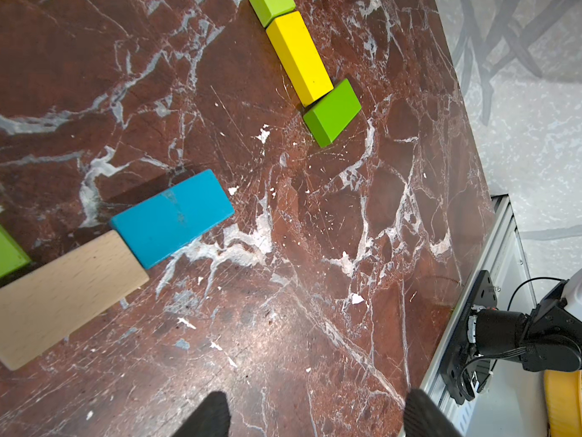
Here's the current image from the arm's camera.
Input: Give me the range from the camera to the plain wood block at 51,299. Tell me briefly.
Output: Looks like 0.123 meters.
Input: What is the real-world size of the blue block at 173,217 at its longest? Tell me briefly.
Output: It's 0.059 meters long.
